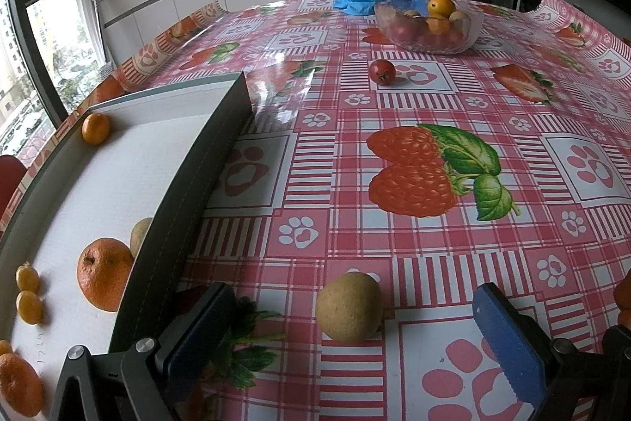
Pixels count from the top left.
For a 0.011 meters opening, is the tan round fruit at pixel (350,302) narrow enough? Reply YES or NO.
NO
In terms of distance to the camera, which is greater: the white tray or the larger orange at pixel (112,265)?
white tray
